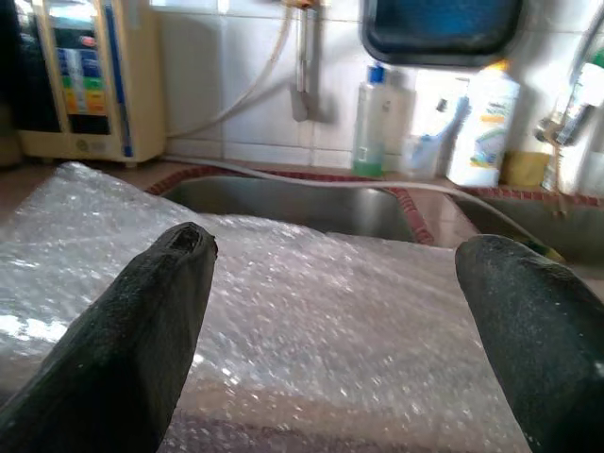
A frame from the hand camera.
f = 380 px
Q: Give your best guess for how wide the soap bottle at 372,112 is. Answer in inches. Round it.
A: Approximately 2 inches
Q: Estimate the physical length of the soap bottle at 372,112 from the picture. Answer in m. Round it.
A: Approximately 0.20 metres
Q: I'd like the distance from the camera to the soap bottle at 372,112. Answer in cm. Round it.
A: Approximately 69 centimetres
